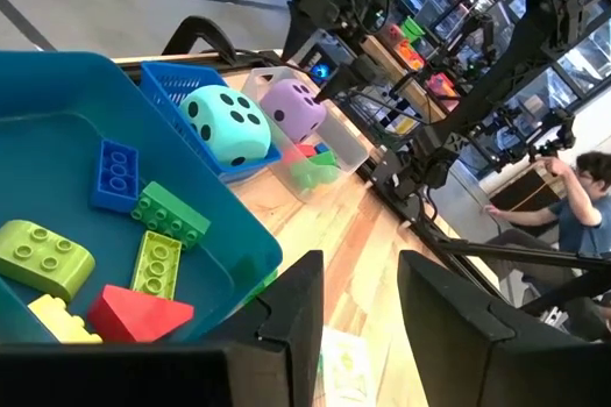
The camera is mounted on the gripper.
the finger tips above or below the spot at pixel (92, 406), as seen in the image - Above.
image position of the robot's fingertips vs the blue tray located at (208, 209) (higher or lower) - Lower.
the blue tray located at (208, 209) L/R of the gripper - Left.
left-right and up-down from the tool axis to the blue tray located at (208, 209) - 12.7 centimetres left / 7.4 centimetres down.
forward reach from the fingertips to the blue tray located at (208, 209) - 23.5 centimetres.
